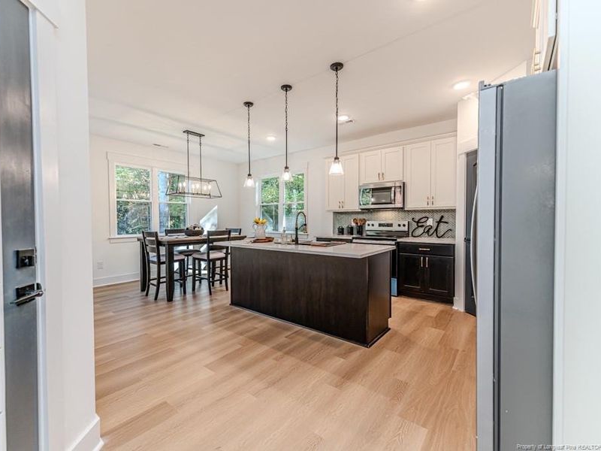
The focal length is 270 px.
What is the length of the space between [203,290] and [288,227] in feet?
8.28

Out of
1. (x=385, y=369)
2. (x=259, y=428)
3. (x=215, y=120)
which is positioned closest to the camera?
(x=259, y=428)

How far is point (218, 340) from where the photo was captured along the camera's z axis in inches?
106

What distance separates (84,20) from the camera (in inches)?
53.7

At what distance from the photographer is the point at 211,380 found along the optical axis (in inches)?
79.3

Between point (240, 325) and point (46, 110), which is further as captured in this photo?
point (240, 325)

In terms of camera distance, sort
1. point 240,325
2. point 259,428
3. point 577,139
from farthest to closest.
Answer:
point 240,325 → point 259,428 → point 577,139

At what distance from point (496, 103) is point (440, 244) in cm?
313

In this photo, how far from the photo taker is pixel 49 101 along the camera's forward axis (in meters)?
1.10

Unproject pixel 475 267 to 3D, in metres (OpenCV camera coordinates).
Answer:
(0.83, 0.20, 1.34)

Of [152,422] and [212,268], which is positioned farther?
[212,268]

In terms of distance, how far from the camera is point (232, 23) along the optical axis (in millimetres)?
2094

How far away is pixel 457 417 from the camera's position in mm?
1679

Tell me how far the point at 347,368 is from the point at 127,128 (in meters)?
4.80

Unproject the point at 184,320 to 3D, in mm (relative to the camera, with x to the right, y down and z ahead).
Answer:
(-1386, 1129, 3194)

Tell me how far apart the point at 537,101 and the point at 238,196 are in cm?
679

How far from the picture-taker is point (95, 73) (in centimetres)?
274

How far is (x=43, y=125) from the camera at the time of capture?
3.48 feet

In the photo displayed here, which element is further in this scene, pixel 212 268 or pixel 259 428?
pixel 212 268

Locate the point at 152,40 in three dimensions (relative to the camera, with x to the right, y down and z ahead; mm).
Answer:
(-1252, -1556, 2264)

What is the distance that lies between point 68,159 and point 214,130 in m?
3.68

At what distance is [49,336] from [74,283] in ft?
0.84

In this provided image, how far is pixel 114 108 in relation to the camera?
11.9ft
